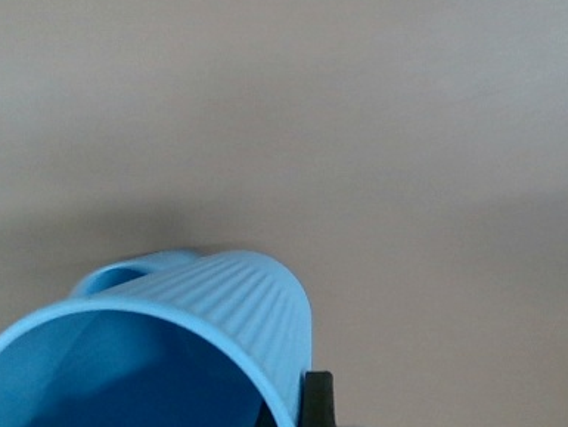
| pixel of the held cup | (x=145, y=398) |
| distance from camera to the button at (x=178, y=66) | Not in this picture. |
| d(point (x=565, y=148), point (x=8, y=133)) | 466 millimeters. |
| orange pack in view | No. |
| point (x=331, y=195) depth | 476 millimeters. |
